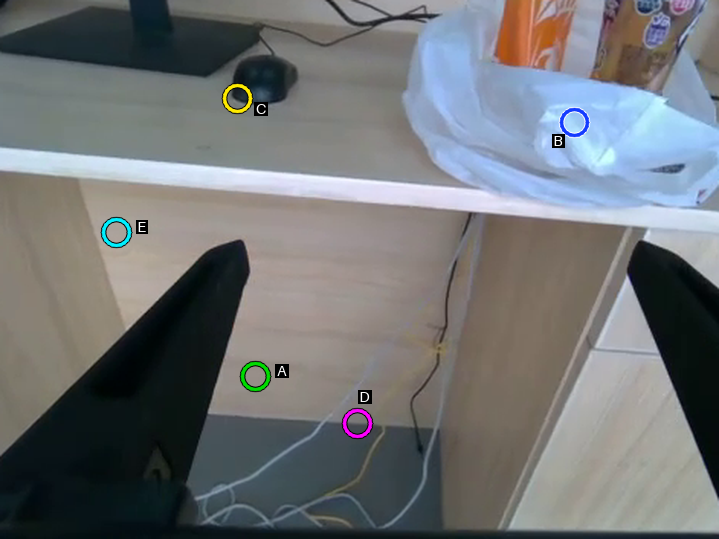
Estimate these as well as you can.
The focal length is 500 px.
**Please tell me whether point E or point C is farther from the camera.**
point E

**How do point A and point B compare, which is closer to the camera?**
point B

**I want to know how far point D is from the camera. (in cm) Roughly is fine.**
120

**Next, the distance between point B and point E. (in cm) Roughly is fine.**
89

